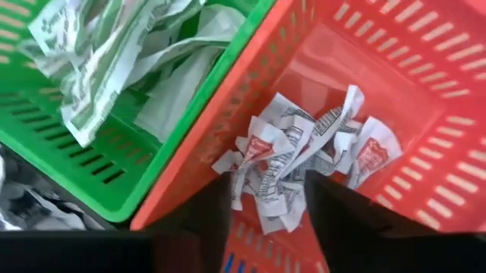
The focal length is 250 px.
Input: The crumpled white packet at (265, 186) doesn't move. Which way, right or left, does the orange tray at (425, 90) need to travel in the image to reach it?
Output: left
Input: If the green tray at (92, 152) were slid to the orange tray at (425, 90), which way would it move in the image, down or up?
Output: up
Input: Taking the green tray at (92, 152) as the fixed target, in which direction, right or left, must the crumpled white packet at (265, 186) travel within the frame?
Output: left
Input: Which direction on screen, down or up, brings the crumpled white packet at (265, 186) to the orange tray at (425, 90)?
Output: up
